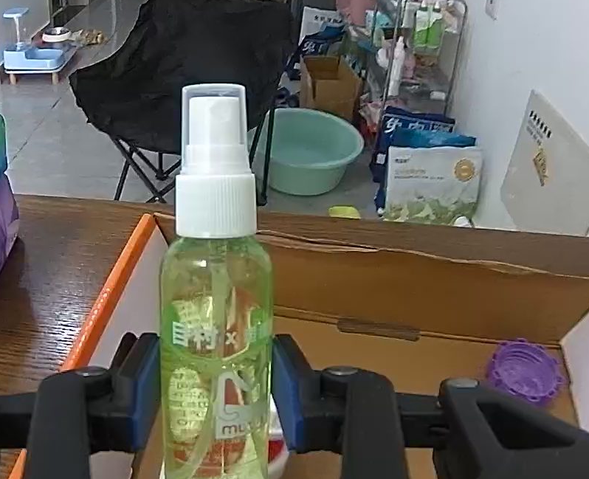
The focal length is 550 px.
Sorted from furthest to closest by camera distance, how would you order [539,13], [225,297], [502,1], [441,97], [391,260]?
1. [441,97]
2. [502,1]
3. [539,13]
4. [391,260]
5. [225,297]

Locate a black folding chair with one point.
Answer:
(184, 74)

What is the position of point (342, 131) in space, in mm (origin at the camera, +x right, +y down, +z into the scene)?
(171, -375, 1912)

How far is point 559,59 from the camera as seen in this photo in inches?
46.65

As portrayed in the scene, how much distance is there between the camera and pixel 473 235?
0.490m

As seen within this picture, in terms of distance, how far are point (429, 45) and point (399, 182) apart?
0.482 metres

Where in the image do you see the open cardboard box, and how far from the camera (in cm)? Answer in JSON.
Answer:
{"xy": [406, 288], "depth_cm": 36.2}

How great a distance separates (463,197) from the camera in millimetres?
1625

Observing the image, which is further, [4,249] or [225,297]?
[4,249]

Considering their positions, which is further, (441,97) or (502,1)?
(441,97)

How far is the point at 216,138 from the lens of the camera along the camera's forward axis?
0.135 meters

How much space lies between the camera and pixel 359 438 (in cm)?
8.2

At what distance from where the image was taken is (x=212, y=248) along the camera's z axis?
0.136 m

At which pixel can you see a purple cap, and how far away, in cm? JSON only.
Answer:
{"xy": [520, 364], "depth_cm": 34.1}

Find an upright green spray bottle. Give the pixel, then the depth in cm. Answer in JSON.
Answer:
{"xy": [215, 311], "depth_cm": 13.2}

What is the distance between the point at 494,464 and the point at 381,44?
2053 millimetres

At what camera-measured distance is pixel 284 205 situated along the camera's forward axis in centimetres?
178.1

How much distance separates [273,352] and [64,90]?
256.3 cm

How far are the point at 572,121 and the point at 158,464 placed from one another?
1.194m

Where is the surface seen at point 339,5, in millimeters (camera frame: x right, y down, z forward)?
(244, -1142, 2547)

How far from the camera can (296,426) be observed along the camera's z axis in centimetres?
10.2
